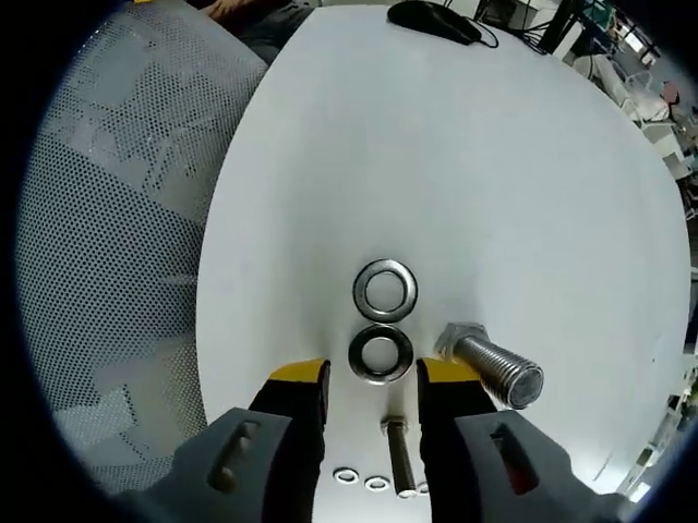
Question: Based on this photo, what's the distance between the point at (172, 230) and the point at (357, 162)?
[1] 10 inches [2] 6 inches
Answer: 2

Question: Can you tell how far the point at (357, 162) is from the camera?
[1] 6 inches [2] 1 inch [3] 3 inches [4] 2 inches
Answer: 1

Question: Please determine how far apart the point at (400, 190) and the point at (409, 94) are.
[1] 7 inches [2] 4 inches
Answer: 2

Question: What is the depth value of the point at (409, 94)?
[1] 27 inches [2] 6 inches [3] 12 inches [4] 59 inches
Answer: 2

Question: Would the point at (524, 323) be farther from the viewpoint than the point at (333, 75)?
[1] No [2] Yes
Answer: 1

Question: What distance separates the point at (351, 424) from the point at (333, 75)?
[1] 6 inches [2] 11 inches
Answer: 2

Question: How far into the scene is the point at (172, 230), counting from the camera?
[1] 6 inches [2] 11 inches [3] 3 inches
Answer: 1

